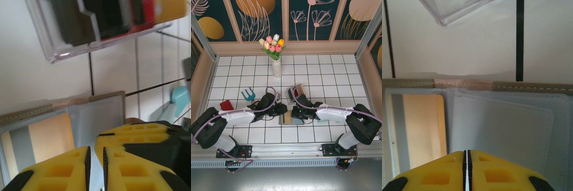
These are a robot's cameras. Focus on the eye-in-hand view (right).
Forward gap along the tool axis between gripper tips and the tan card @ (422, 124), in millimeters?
36
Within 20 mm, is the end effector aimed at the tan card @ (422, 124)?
No
